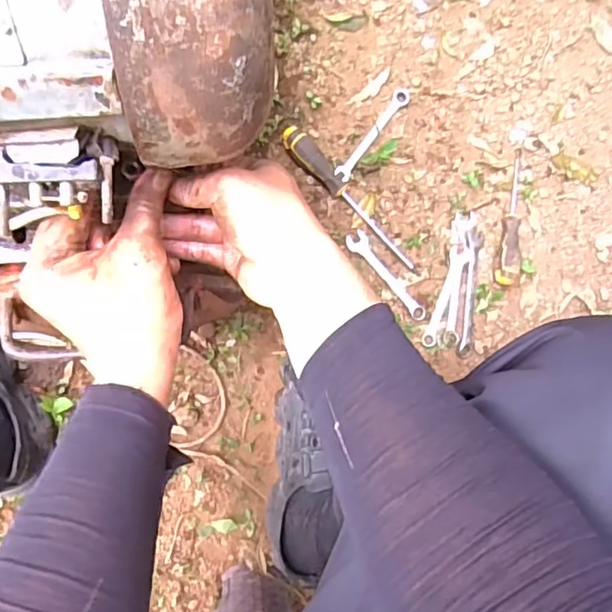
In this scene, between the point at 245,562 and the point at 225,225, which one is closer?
the point at 225,225

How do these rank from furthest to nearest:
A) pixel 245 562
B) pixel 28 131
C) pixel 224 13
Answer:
1. pixel 245 562
2. pixel 28 131
3. pixel 224 13

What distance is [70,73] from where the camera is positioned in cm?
24.4

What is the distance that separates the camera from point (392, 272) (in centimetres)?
74.6

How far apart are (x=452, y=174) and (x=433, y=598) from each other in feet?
2.00

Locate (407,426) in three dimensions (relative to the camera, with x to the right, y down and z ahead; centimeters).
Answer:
(5.1, 6.1, 28.6)

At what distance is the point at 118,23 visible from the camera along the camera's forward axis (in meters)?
0.23

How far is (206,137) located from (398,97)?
1.748 feet

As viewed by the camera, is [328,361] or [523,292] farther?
[523,292]

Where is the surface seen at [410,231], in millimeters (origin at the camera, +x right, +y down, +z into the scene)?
(140, -100, 753)

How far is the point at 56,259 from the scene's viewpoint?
1.056 feet

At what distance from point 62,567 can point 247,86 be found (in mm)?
242

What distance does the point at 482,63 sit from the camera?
76.4 centimetres

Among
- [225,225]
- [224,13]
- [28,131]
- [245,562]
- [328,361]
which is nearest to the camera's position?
[224,13]

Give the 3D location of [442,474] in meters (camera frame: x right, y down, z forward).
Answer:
(0.065, 0.081, 0.271)

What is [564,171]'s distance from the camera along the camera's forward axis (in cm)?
77.5

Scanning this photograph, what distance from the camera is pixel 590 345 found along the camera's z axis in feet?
1.04

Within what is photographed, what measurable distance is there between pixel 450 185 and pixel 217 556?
0.57 metres

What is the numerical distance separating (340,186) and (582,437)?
0.50m

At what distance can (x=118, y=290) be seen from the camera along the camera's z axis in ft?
1.08

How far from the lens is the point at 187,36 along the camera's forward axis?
23.9 centimetres

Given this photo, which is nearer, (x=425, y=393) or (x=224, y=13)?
(x=224, y=13)

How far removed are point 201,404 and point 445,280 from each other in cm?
35.9
